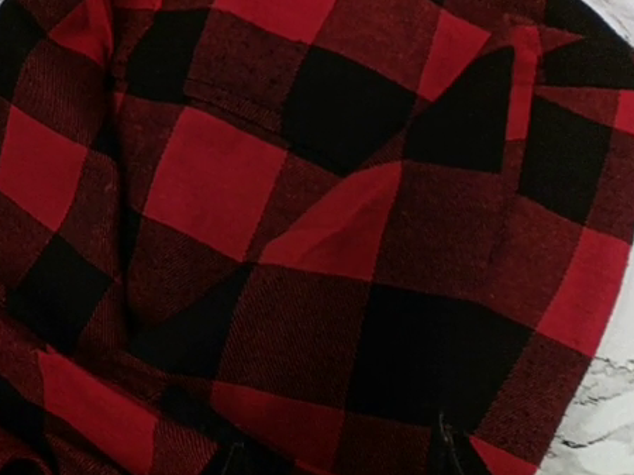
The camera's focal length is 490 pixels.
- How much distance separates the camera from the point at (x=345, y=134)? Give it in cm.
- I'd estimate 15.5 cm.
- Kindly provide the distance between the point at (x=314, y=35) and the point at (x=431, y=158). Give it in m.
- It comes to 0.061 m.
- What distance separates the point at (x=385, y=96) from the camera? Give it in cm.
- It's about 15.5 cm away.
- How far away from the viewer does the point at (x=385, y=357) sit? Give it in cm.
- I'd say 13.8 cm.
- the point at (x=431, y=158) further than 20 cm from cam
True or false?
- False
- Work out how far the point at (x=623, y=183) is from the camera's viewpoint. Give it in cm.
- 13.9 cm, roughly.
